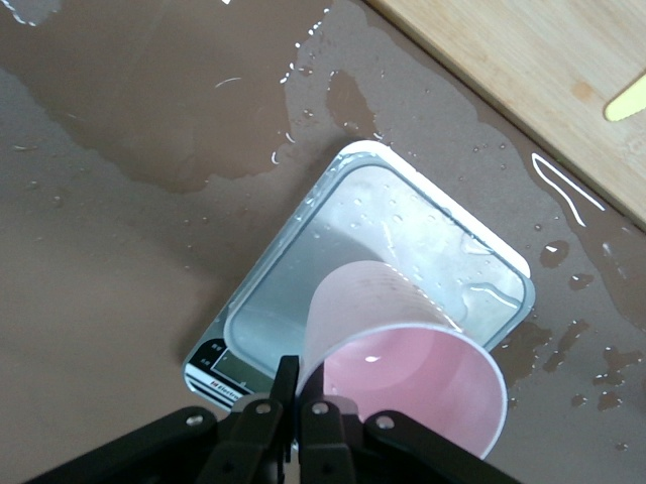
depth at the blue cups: Can't see any blue cups
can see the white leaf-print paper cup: No
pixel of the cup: (404,374)
